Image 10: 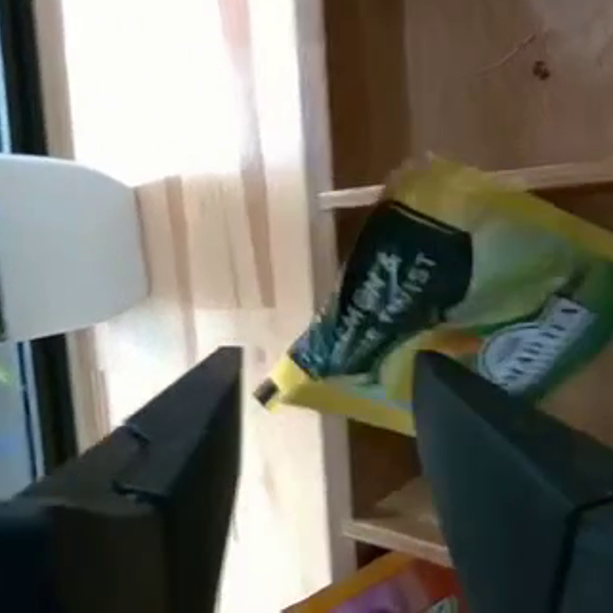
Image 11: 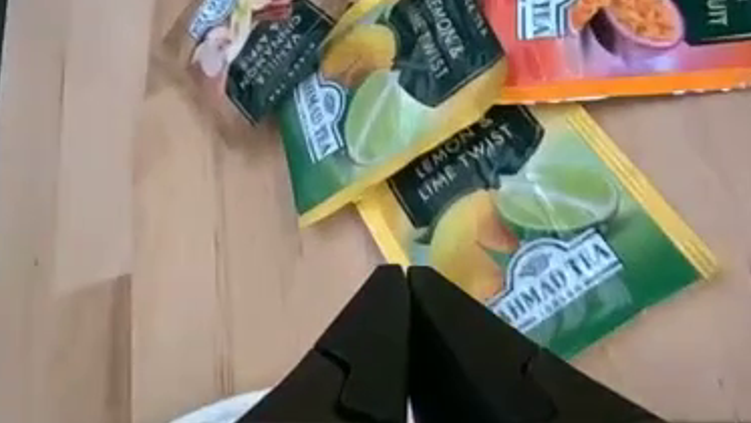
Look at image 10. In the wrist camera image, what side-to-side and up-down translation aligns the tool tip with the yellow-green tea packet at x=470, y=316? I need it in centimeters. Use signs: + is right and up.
(2.7, 0.6)
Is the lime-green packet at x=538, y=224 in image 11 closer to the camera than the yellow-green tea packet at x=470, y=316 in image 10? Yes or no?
no
